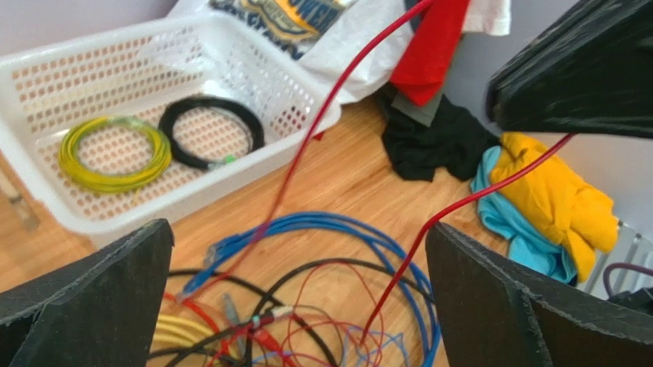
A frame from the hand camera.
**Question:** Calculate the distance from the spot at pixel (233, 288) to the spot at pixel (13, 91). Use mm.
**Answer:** 328 millimetres

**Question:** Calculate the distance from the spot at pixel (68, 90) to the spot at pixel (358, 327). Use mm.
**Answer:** 437 millimetres

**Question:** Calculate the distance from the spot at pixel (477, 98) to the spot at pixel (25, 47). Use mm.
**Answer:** 688 millimetres

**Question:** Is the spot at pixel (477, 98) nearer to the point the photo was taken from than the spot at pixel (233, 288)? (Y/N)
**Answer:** N

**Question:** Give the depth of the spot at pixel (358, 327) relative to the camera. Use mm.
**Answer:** 492 millimetres

